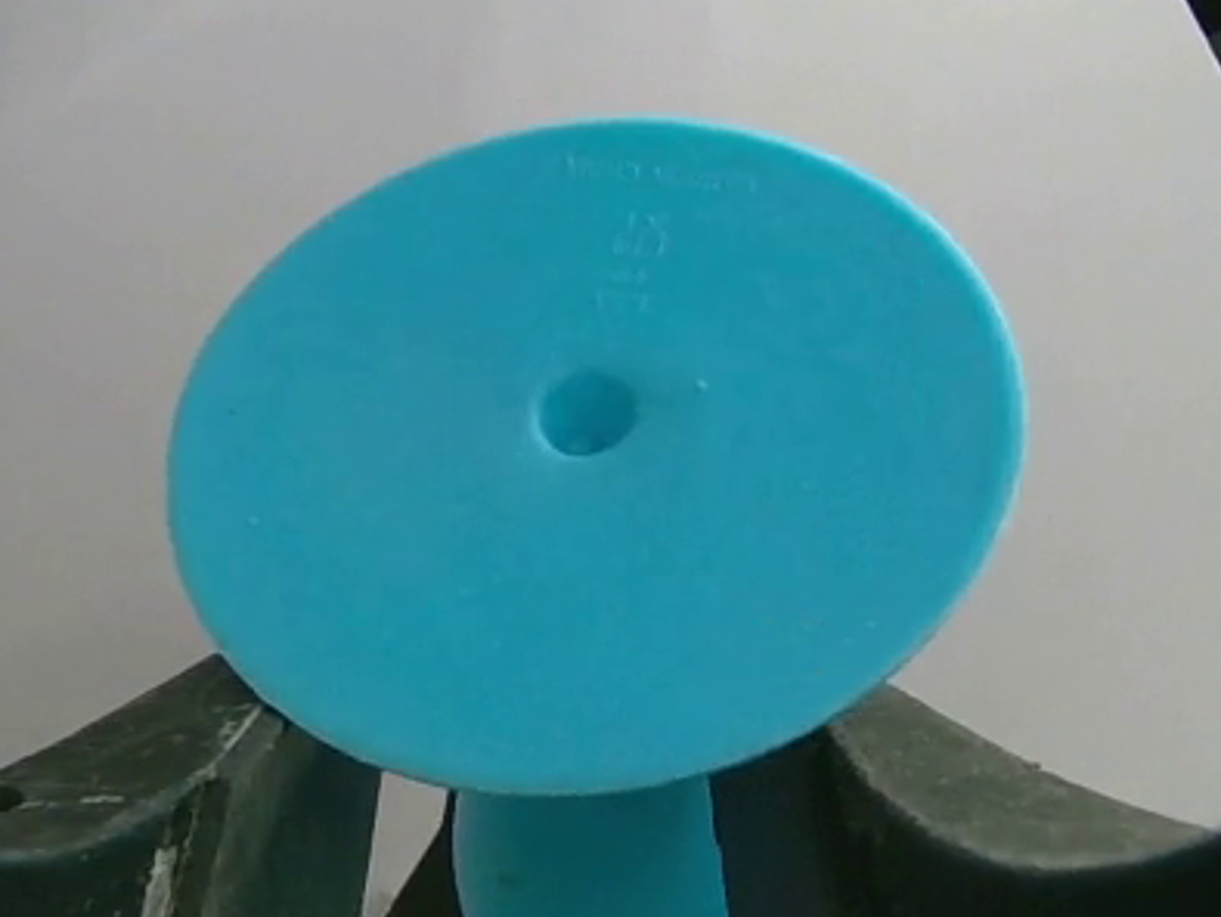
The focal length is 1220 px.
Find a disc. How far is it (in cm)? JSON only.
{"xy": [599, 450], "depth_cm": 10.4}
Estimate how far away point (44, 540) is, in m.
0.626
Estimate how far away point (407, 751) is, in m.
0.092
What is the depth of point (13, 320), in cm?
62.0
